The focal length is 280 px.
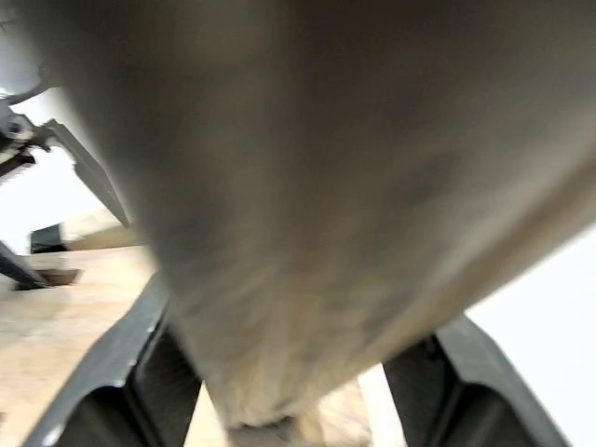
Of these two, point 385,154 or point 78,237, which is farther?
point 78,237

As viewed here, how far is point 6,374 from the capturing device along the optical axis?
15.3 cm

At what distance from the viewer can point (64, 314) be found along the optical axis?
18.0cm

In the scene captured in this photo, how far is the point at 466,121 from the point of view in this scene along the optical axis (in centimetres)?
3.1

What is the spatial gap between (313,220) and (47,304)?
0.225 m

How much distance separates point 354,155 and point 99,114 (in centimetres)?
2.8

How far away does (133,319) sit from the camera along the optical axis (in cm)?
6.2

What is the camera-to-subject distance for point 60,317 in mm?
178

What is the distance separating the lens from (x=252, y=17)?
0.027 m

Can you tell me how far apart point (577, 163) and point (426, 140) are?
0.74 inches

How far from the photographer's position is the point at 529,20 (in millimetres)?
25

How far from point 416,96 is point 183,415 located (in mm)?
79

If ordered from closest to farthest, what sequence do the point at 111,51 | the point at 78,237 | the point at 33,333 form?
the point at 111,51 < the point at 33,333 < the point at 78,237

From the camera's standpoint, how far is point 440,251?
43 mm

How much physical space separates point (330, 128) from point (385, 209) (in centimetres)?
1.3

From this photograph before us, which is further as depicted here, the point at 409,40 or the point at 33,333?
the point at 33,333

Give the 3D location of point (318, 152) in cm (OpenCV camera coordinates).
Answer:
(0.3, -1.0, 3.3)

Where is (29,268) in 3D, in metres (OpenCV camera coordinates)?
(-0.185, 0.019, 0.195)

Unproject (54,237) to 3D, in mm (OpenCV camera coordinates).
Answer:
(-192, -3, 225)

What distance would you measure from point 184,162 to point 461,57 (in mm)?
31

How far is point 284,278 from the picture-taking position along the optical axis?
4.6cm

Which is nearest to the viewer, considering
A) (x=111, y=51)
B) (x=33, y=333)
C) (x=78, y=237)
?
(x=111, y=51)

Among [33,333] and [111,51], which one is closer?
[111,51]
